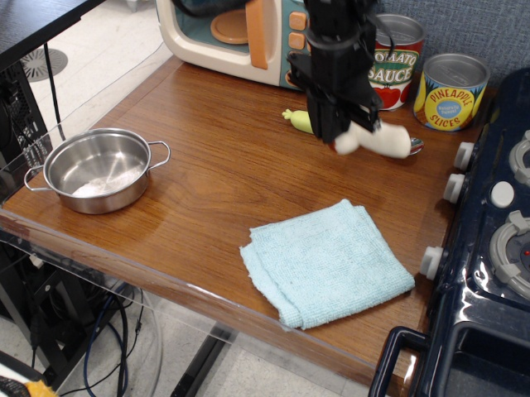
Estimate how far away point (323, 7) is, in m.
0.351
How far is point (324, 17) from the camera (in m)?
0.357
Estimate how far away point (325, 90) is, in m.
0.405
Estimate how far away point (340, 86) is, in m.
0.400
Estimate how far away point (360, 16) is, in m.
0.355
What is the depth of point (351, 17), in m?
0.360
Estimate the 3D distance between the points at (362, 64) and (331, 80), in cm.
3.1
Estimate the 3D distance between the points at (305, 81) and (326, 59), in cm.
5.8
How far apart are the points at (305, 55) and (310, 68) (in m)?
0.018
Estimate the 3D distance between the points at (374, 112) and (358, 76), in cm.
3.7
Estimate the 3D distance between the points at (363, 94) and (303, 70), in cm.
5.8
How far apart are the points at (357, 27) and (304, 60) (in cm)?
6.6
